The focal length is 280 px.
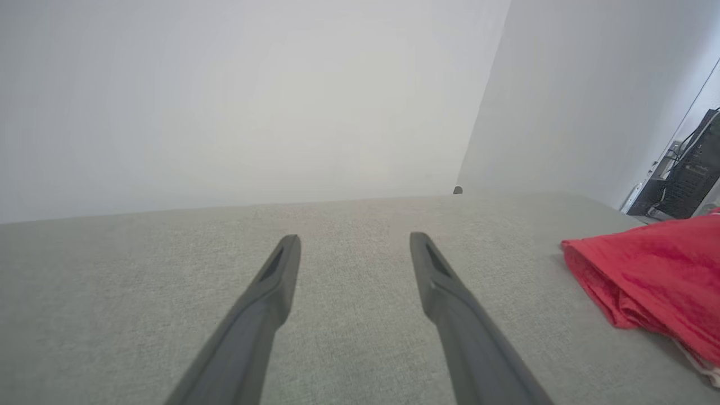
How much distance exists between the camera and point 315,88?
0.516 meters

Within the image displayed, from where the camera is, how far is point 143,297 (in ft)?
0.692

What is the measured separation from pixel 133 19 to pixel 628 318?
0.686 meters

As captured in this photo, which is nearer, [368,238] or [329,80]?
[368,238]

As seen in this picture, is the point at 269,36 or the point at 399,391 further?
the point at 269,36

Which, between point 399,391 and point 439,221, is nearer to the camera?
point 399,391

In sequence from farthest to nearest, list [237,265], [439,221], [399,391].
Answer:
[439,221]
[237,265]
[399,391]

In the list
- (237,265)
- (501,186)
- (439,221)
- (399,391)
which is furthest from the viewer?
(501,186)

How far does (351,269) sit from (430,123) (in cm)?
47.4

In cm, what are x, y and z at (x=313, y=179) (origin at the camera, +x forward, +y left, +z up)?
(59.7, 9.8, 2.8)

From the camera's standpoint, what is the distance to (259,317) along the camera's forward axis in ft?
0.221

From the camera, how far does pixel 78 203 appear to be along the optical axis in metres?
0.468

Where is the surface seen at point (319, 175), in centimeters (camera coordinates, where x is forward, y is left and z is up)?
(59.8, 8.6, 3.5)

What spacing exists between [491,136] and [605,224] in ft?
1.354

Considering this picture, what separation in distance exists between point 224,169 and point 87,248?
0.932 ft

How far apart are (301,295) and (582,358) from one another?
219mm

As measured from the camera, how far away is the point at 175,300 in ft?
0.690

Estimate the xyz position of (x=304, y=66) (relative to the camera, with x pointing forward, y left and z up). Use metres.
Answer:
(0.492, 0.098, 0.225)

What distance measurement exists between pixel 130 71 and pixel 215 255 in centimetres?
36.2

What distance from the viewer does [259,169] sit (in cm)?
54.9

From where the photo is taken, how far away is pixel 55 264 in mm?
236

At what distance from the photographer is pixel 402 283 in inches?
9.54

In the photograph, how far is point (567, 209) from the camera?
41.0cm
